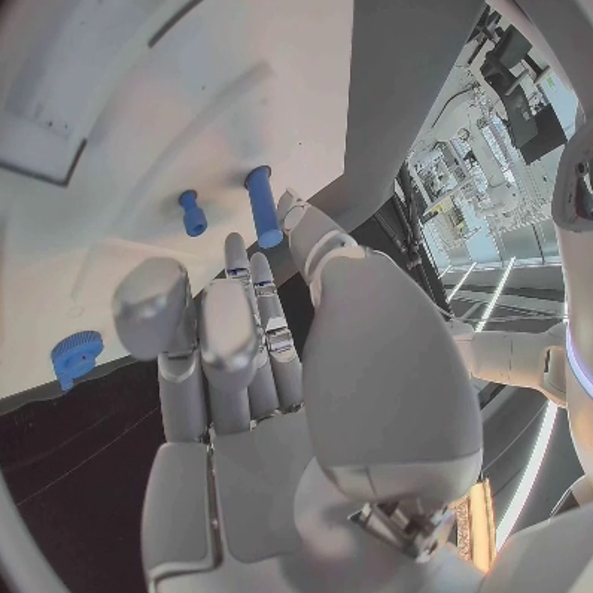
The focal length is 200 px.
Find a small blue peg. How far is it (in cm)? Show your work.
Pixel: (192, 209)
Edge pixels: (184, 191), (199, 234)
Span in pixels = √((199 - 184)² + (234 - 191)²) = 46 px
True span ≈ 2.5 cm
Distance from the camera = focal length × true span / span in pixels = 200 × 2.5 / 46 = 10.9 cm
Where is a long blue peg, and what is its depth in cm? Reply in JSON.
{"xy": [262, 206], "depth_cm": 12.2}
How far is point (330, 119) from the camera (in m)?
0.135
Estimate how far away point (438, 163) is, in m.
2.733
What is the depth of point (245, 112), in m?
0.087
